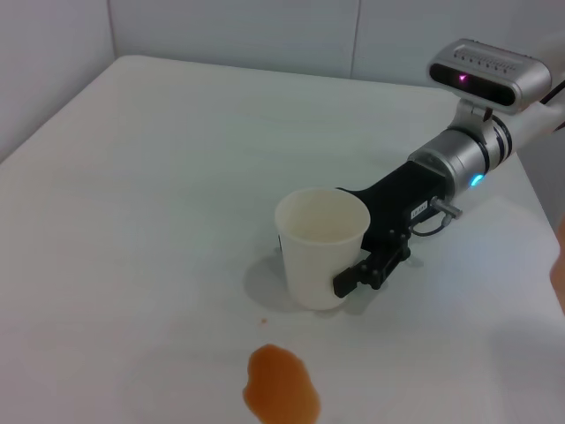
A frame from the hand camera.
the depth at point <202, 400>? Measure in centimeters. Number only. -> 36.7
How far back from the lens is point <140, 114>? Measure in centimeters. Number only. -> 70.2
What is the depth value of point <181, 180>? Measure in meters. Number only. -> 0.585
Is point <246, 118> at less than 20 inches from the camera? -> No
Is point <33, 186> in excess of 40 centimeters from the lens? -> Yes
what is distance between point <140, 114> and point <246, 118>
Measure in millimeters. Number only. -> 138
